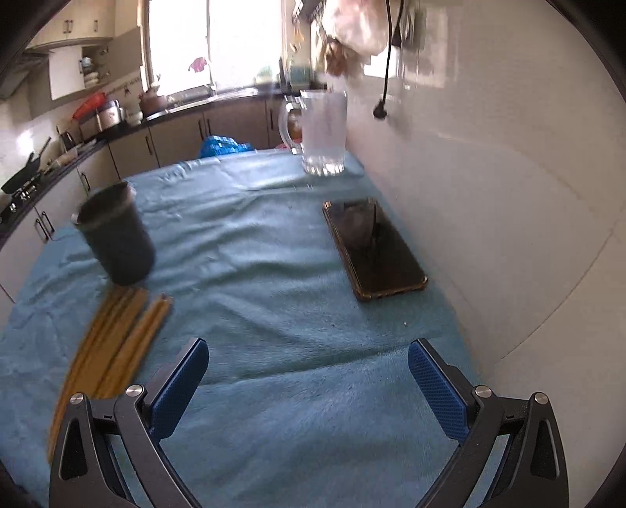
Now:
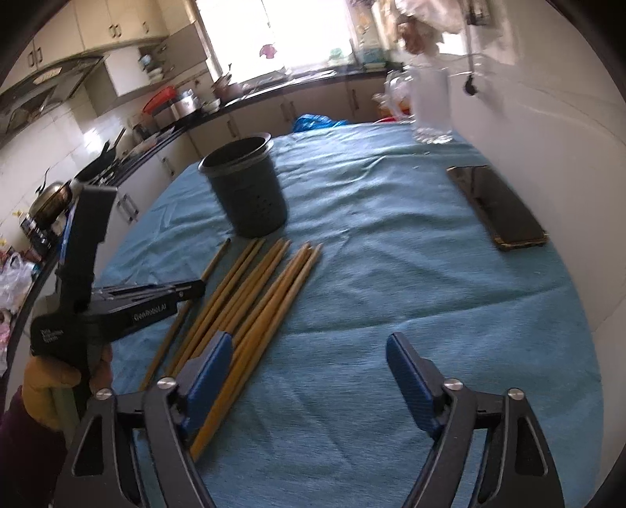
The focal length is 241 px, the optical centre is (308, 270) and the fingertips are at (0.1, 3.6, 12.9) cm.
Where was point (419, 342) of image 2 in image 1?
[247, 404]
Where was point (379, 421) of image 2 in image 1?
[211, 473]
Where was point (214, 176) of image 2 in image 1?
[85, 230]
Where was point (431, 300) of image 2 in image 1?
[266, 360]
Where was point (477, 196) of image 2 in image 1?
[349, 237]
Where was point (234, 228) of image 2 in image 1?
[108, 274]
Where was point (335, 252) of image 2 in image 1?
[183, 306]
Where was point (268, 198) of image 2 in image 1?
[130, 248]
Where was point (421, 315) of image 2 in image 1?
[253, 376]
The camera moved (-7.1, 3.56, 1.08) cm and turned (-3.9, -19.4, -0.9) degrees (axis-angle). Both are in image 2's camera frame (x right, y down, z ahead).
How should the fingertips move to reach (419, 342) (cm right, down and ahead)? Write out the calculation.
Same point in image 1: (247, 404)
Lens distortion: too large to triangulate
Depth ≈ 15.4 cm
Right of the camera ≈ 8.0 cm
Down from the camera ≈ 5.2 cm
Offset = (right, down, depth) - fingertips = (8.0, 5.2, 15.4) - (0.1, 3.6, 12.9) = (7.9, 1.6, 2.5) cm
Would closing now pinch that exact spot? no
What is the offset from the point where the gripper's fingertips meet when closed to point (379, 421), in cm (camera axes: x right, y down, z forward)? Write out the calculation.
Same point in image 1: (211, 473)
Lens distortion: too large to triangulate
Depth ≈ 12.6 cm
Right of the camera ≈ 4.5 cm
Down from the camera ≈ 9.6 cm
Offset = (right, down, depth) - fingertips = (4.5, 9.6, 12.6) - (0.1, 3.6, 12.9) = (4.4, 6.0, -0.3) cm
Would closing now pinch that exact spot? no
